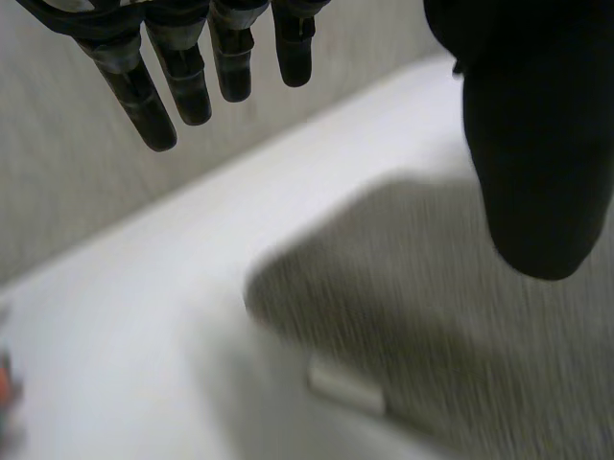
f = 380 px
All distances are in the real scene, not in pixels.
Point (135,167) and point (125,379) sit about 40.1 cm from each other.
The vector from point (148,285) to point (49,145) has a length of 29.6 cm.
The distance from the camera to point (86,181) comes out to 55.4 cm.
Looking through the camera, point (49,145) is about 51.7 cm away.
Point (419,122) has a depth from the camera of 50.6 cm.
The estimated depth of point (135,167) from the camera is 58.5 cm.
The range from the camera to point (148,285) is 38.2 cm.
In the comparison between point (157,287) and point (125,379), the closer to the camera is point (125,379).
